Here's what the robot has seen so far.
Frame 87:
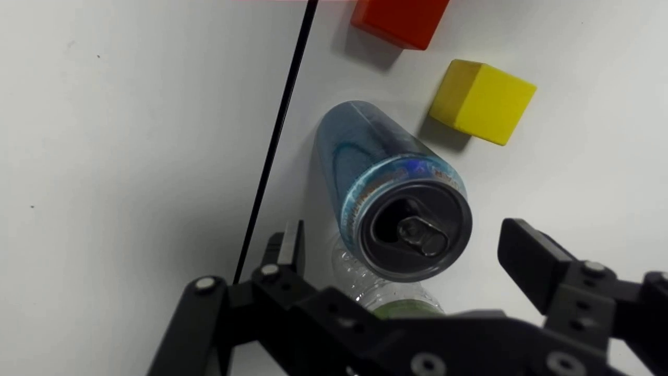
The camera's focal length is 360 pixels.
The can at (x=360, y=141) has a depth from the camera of 8 inches.
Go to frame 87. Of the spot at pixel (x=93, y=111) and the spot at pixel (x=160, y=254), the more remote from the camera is the spot at pixel (x=160, y=254).
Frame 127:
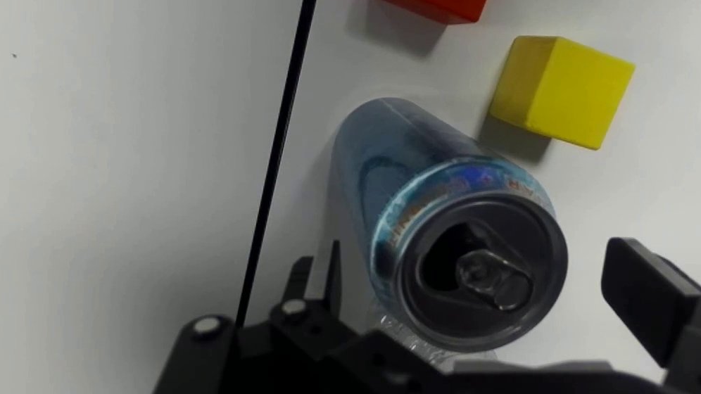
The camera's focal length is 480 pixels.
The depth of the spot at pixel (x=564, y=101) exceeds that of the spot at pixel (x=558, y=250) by 4 inches.
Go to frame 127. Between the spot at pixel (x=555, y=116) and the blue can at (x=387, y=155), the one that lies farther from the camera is the spot at pixel (x=555, y=116).
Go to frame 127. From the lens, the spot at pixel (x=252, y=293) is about 13 inches away.
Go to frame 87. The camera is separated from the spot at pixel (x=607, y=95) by 13 inches.
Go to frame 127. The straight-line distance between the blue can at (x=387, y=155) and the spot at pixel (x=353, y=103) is 4 inches.
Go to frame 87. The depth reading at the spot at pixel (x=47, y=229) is 13 inches.
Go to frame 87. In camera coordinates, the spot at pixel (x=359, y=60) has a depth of 11 inches.
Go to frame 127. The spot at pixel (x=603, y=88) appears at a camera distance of 10 inches.
